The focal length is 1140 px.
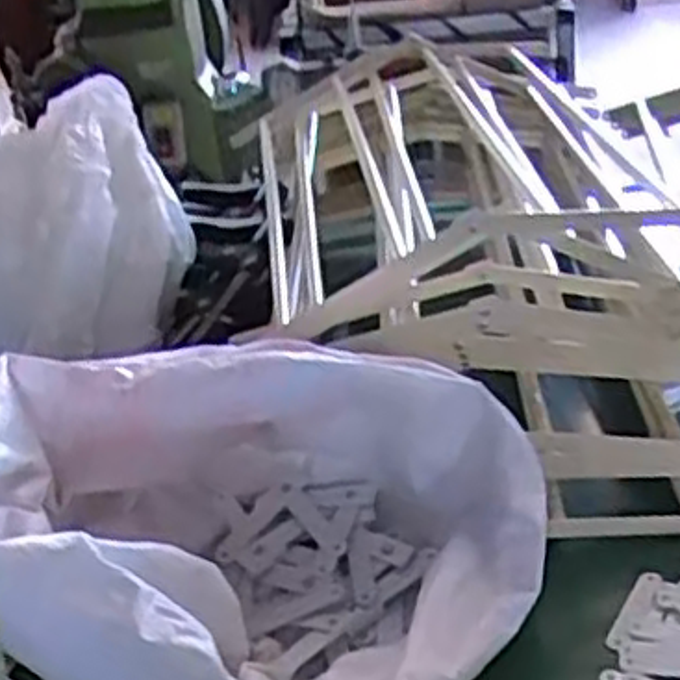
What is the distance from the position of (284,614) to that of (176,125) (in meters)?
1.32

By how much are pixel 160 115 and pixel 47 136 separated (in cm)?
88.1

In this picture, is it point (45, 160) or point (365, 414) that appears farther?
point (45, 160)

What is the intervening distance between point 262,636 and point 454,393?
22.6cm

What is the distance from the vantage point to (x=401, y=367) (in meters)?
0.82

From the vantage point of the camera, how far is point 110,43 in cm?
202.0

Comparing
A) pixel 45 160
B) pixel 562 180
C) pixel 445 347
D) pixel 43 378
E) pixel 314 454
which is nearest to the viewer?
pixel 43 378

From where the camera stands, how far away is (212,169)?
203.0 centimetres

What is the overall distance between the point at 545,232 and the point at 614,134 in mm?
706

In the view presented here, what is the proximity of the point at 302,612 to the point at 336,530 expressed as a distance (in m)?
0.08

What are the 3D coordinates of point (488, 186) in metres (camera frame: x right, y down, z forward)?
(0.187, -0.194, 1.436)

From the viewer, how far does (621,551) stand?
899 mm

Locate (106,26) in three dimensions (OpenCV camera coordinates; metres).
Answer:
(-0.398, -0.534, 2.000)

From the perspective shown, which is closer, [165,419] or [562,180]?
[165,419]

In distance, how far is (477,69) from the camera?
5.148 ft

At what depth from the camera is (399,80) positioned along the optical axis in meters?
1.59

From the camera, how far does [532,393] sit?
3.417 feet

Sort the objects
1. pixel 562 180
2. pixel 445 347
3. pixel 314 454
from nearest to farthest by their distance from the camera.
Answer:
pixel 314 454 → pixel 445 347 → pixel 562 180

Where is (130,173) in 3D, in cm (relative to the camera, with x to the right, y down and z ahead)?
(-21.1, -16.8, 117.5)

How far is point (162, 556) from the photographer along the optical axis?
67.6 cm

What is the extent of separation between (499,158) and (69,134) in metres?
0.51

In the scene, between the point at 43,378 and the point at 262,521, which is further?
the point at 262,521

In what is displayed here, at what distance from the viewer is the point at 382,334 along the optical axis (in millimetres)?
989
